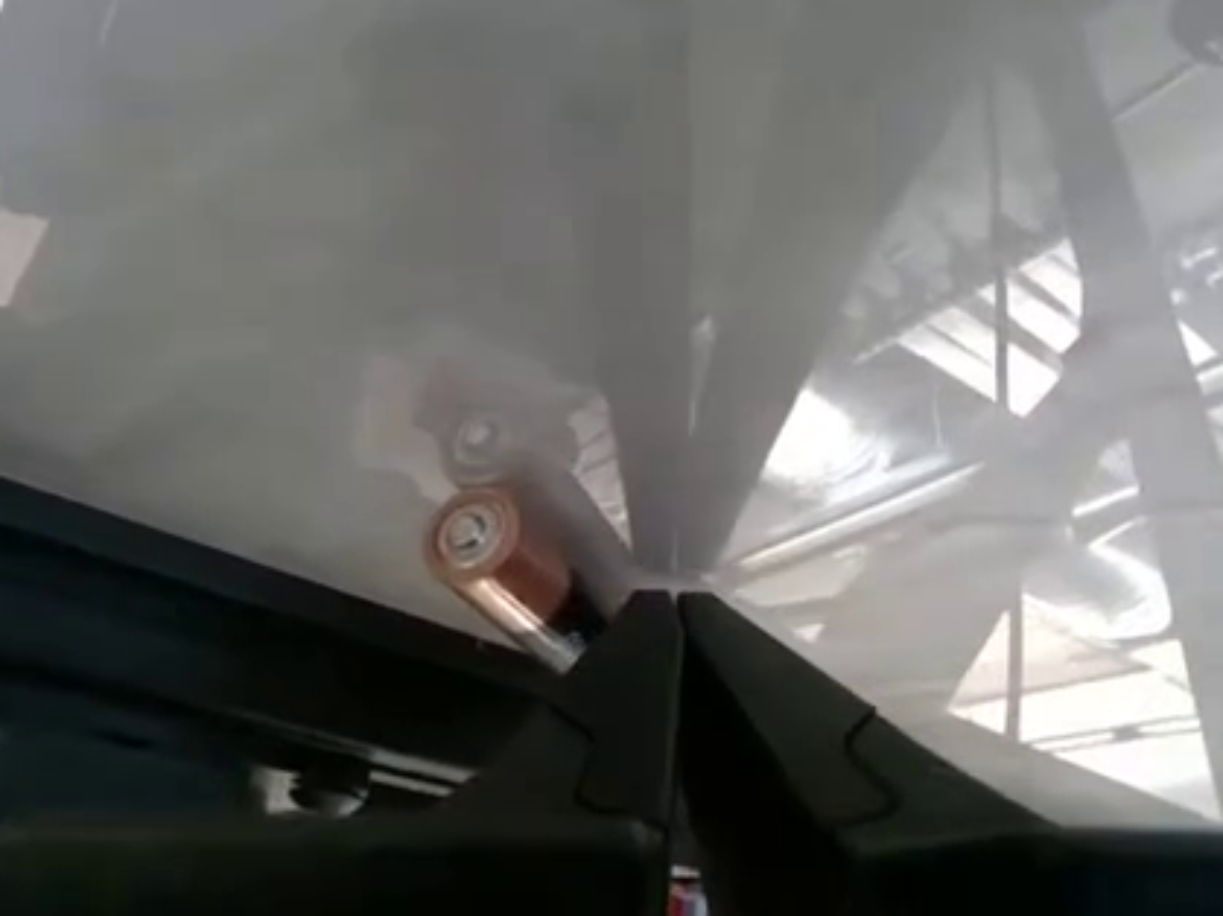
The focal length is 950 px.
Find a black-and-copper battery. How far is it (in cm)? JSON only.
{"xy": [494, 549], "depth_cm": 9.8}
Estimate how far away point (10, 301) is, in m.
0.08
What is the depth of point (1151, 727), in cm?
15.4
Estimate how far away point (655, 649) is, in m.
0.09
